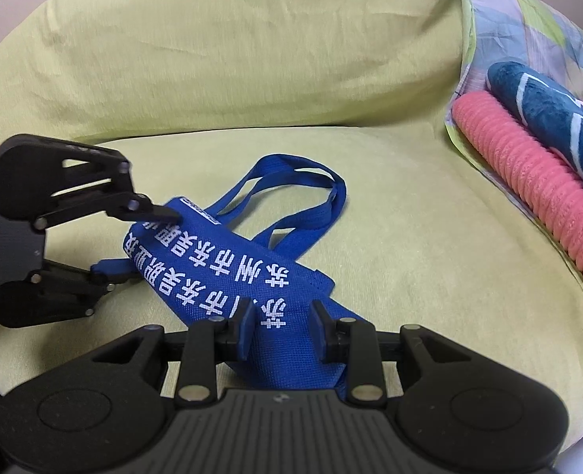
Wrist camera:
depth of pixel column 413, row 351
=> 7.3cm
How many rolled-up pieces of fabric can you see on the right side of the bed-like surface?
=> Two rolls.
Say the depth of the point near column 199, row 210.
=> 22.0cm
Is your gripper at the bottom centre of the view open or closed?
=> It is open.
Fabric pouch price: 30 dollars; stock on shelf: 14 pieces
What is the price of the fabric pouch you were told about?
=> The fabric pouch costs 30 dollars.
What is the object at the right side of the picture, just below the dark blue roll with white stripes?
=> It is a pink, textured roll of fabric, like a rolled blanket or towel.
